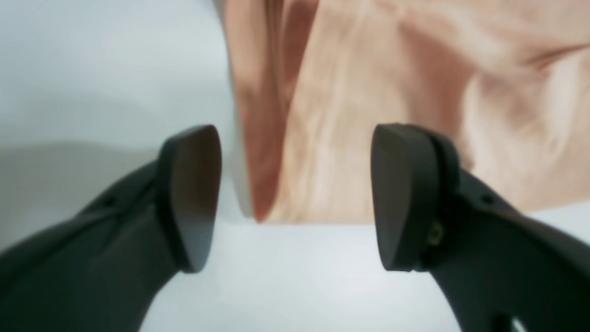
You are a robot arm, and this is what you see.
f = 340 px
How far off is the surface at (303, 241) from whoever took this picture (mm)? Leave out the unit. -> 153
Report the depth value at the surface at (365, 148). I need it in mm. Leave out the unit. -> 161
Less than 77 millimeters between the lens and the surface at (307, 96)? Write 1 for yes and 0 for no. -> 0
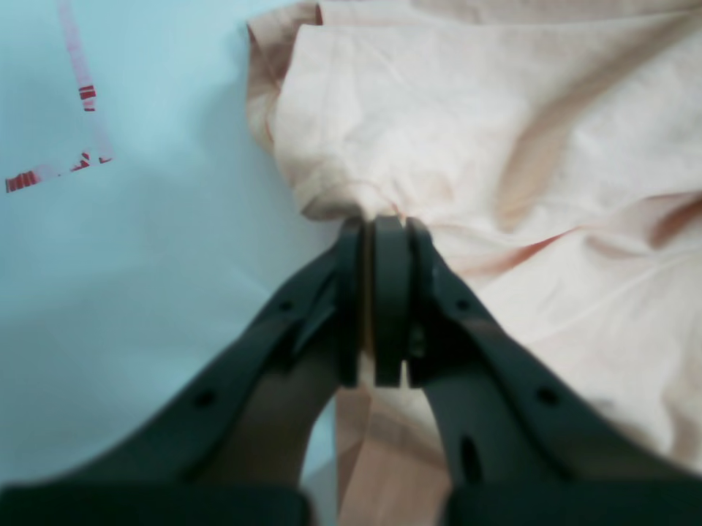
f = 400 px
How far off is the surface at (161, 41) from whoever took this picture (mm)? Leave out the unit. -> 230
Report the depth value at the surface at (495, 389). I need it in mm. Leave out the unit. -> 65
Less than 140 millimeters between the lens and the surface at (121, 285)? Write 1 for yes and 0 for no. -> 0
